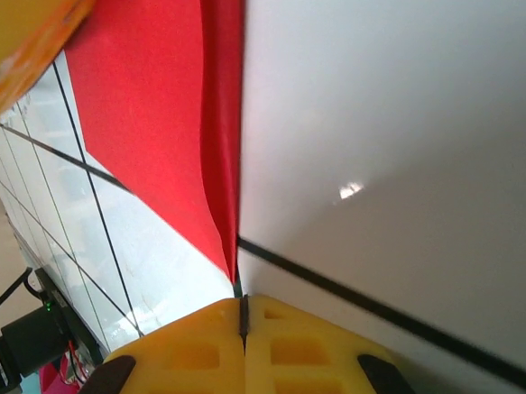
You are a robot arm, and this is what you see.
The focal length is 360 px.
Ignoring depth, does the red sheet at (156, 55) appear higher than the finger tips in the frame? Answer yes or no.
yes
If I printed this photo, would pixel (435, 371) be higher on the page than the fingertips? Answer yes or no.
no
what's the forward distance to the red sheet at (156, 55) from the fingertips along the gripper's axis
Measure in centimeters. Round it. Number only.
2
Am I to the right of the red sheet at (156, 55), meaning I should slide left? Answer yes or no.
yes
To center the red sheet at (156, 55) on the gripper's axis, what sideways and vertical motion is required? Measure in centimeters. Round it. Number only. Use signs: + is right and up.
[-2, 6]
